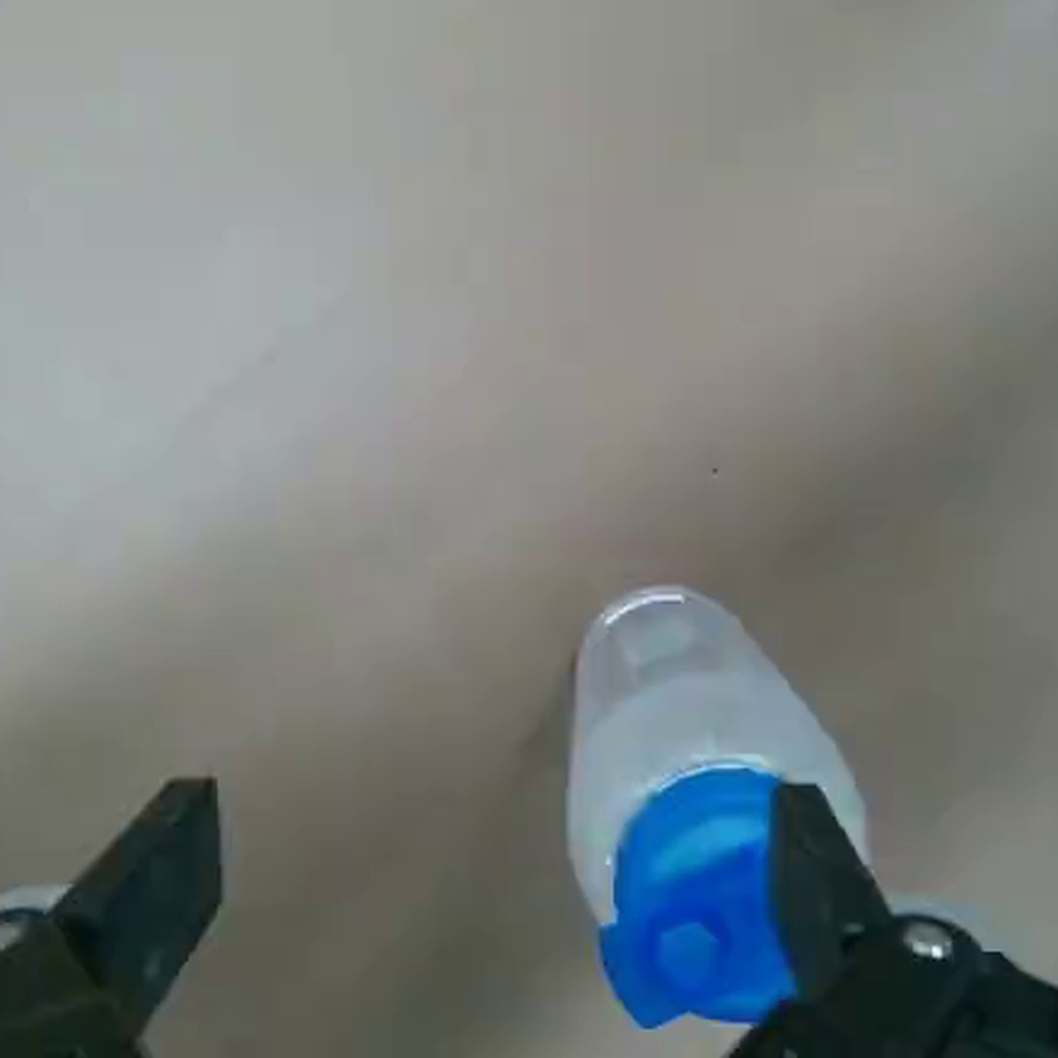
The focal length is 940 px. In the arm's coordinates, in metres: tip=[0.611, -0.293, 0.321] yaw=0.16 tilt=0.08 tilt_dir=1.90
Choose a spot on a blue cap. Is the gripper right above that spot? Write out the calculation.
Blue cap: pixel (694, 948)
Spot straight below the gripper: (553, 563)
Gap right in the picture: about 0.041 m
Gap up in the picture: about -0.064 m
Picture right, in the arm's axes = (cos(yaw), sin(yaw)) = (cos(0.16), sin(0.16)) = (0.987, 0.159)
Picture up, in the arm's axes = (-sin(yaw), cos(yaw)) = (-0.159, 0.987)
Move = gap right * picture right + gap up * picture up = 0.041 * (0.987, 0.159) + (-0.064) * (-0.159, 0.987) = (0.051, -0.057) m
Goal = tip + move = (0.611, -0.293) + (0.051, -0.057) = (0.662, -0.350) m
Distance to move = sqrt(0.051^2 + (-0.057)^2) = 0.076 m
Lined up (within 0.02 m)? 0.076 >= 0.02, so no
